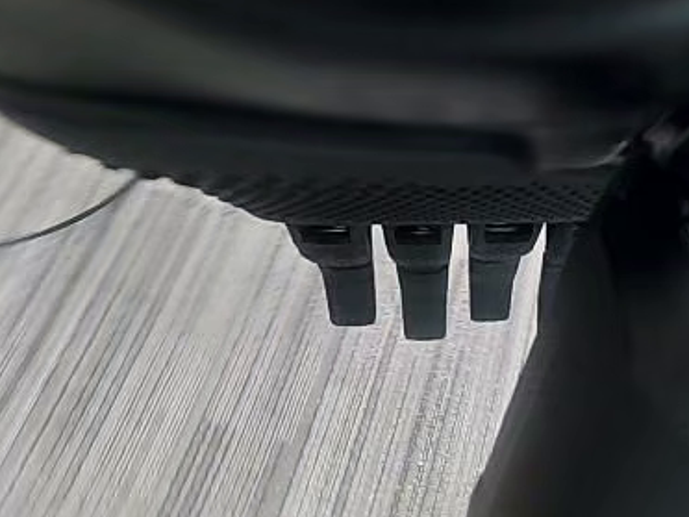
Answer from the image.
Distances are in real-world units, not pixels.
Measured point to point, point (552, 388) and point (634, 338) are 0.5 inches apart.
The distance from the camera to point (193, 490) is 21.1 inches.
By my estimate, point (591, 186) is 2.6 inches from the camera.
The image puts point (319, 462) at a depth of 21.2 inches.
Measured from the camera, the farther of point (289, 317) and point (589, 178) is point (289, 317).
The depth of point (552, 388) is 2.3 inches.
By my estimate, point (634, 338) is 2.0 inches from the camera.
